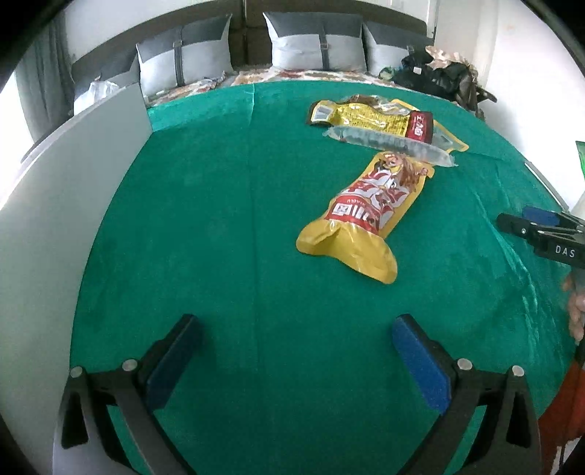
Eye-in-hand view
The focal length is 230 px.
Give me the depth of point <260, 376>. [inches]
About 4 inches from the camera.
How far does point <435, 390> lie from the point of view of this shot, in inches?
It's roughly 2 inches from the lens.
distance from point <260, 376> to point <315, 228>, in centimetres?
~9 centimetres
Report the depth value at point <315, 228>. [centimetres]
Roughly 13 centimetres.
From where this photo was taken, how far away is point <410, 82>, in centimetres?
79 centimetres from the camera.
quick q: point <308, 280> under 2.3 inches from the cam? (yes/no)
No
